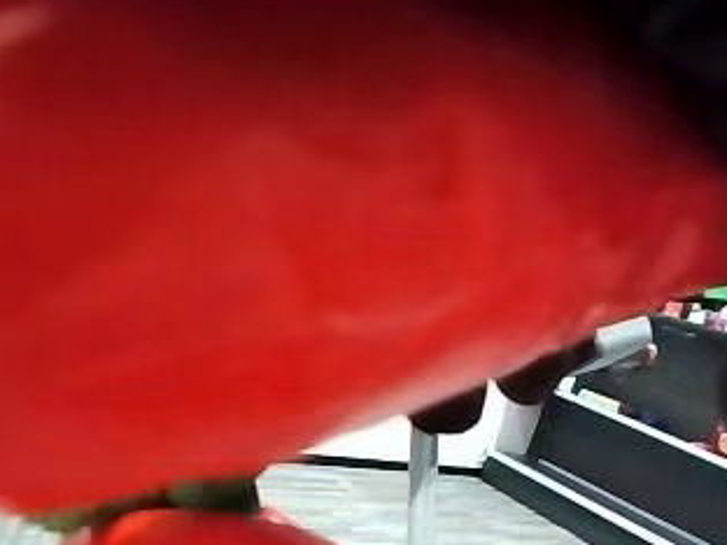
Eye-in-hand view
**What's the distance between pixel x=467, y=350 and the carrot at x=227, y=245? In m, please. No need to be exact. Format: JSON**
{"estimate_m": 0.02}

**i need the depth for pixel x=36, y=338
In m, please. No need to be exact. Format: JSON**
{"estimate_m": 0.05}

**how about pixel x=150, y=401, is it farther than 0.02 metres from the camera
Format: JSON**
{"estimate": true}

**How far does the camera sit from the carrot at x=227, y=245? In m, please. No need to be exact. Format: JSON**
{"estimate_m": 0.05}

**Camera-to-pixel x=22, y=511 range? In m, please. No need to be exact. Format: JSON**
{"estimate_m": 0.06}

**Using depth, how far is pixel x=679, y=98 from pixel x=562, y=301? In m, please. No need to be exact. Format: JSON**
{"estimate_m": 0.02}

